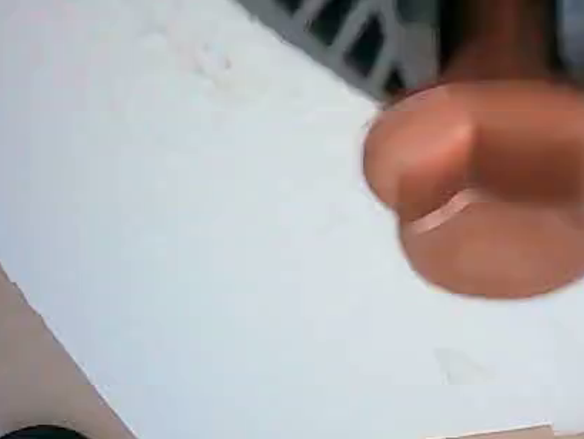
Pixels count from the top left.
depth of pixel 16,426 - 23 cm
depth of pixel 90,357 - 24 cm
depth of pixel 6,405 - 23 cm
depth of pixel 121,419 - 24 cm
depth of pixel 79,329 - 24 cm
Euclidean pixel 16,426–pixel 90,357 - 3 cm
